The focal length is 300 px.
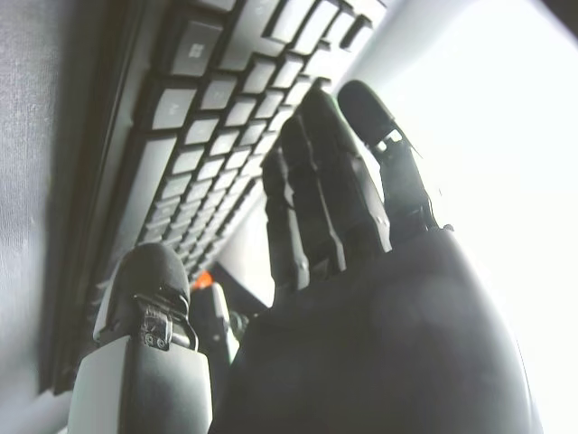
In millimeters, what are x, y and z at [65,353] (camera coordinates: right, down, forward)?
(-208, 105, 250)

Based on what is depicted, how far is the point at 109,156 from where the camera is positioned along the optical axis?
117 mm

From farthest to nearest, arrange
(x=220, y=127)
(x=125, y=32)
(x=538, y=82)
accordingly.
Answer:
1. (x=538, y=82)
2. (x=220, y=127)
3. (x=125, y=32)

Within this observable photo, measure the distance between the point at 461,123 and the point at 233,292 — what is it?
0.487m

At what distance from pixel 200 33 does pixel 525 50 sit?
0.382 metres

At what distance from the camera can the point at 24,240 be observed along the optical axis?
13.3cm

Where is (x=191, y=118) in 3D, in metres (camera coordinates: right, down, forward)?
(-0.050, -0.048, 0.127)

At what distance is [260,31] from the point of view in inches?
4.49

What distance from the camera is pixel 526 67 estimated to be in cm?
32.8

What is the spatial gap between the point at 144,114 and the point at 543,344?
563 millimetres

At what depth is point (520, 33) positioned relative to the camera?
12.62 inches

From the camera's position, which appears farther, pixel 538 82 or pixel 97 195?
pixel 538 82

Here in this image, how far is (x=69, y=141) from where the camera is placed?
112mm

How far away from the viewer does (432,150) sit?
0.391m

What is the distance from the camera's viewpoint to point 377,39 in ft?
1.148

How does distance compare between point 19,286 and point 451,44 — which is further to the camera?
point 451,44

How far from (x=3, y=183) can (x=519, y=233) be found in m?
0.485

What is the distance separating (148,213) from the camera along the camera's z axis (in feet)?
0.541

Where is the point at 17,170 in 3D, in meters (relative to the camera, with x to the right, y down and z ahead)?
(-0.105, -0.022, 0.105)

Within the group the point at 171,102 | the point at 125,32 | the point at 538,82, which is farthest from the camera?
the point at 538,82

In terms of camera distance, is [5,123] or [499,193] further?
[499,193]

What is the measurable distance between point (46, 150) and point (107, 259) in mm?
79

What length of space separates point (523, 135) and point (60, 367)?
54.6 centimetres
